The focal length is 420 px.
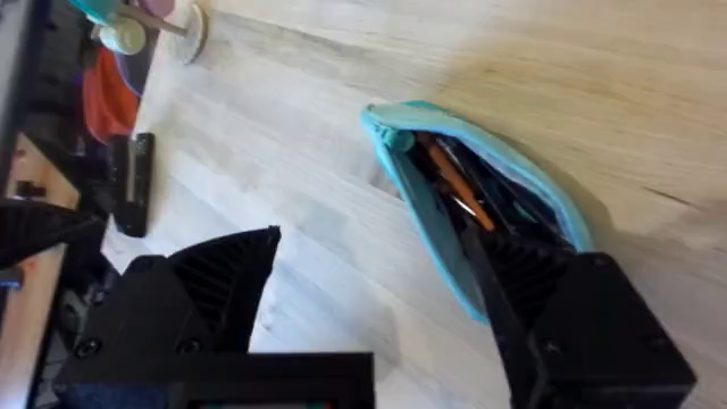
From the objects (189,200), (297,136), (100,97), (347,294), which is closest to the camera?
(347,294)

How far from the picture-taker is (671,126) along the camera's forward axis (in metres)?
0.300

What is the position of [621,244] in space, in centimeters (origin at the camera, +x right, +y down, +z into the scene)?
(19.1, 3.5, 31.2)

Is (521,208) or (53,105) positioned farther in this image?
(53,105)

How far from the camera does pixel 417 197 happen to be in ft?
1.032

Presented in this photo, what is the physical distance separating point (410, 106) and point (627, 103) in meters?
0.179

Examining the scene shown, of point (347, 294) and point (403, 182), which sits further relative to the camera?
point (347, 294)

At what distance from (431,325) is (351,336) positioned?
99mm

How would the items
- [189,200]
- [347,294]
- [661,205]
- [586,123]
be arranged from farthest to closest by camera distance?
[189,200], [347,294], [586,123], [661,205]

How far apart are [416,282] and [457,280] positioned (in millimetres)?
127

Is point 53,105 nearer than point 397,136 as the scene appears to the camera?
No

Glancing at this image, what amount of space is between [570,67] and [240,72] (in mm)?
443

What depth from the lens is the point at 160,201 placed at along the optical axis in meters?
0.703

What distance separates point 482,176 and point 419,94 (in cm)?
13.1

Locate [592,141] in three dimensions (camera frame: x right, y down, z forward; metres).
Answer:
(0.177, -0.045, 0.329)

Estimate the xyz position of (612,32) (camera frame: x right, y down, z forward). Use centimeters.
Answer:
(19.2, -13.1, 32.7)

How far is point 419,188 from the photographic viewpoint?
1.072ft

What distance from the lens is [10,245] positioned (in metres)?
0.255

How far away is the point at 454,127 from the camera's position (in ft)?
0.948

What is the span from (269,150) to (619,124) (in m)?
0.398

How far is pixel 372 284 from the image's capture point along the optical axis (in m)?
0.442

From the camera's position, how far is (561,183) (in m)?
0.340

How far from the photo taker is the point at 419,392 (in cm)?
40.1
